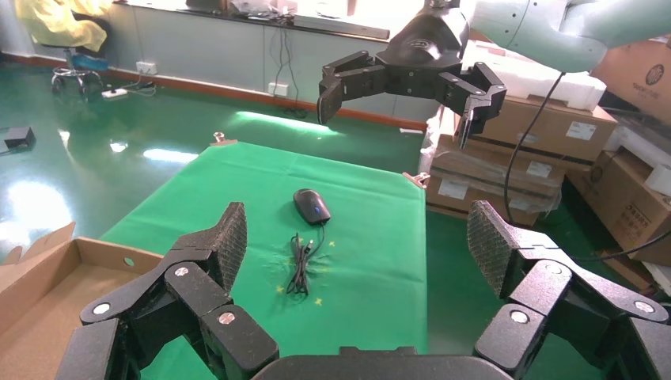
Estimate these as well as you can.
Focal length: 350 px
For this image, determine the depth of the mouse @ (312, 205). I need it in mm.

724

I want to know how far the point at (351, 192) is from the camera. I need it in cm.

82.6

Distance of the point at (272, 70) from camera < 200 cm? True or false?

False

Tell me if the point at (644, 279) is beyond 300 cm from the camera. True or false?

False

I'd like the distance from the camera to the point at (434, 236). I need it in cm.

186.7

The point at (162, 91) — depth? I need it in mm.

3160

